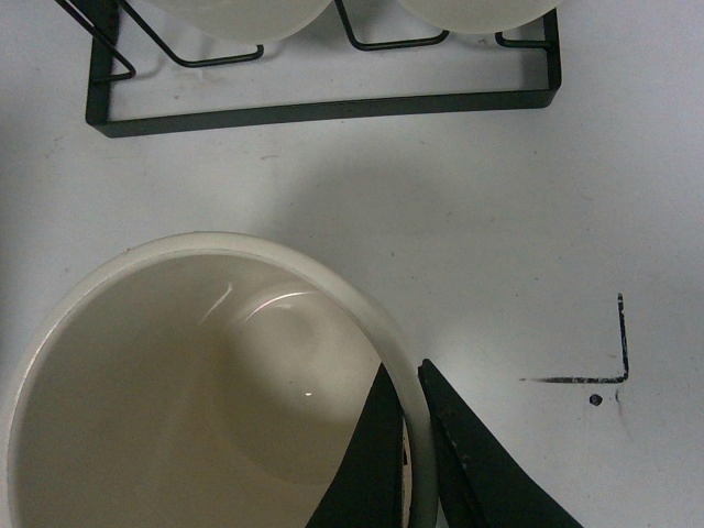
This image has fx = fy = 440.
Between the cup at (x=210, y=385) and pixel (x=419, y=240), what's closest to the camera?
I'd say the cup at (x=210, y=385).
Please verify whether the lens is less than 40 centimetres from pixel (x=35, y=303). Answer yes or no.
yes
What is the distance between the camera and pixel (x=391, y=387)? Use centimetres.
I'd estimate 8.3 centimetres.
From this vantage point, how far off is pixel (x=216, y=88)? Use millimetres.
215 millimetres, roughly.
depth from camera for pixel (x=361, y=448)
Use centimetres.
The depth is 7.0 centimetres.
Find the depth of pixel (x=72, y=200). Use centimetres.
It's roughly 22.2 centimetres from the lens.
